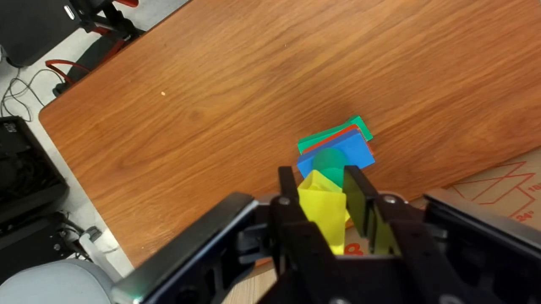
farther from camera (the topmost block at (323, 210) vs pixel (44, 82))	pixel (44, 82)
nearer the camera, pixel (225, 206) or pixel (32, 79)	pixel (225, 206)
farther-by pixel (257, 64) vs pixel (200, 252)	28.1 centimeters
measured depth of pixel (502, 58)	33.2 centimeters
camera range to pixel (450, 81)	34.5 centimeters
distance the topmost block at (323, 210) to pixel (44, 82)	147.7 centimeters
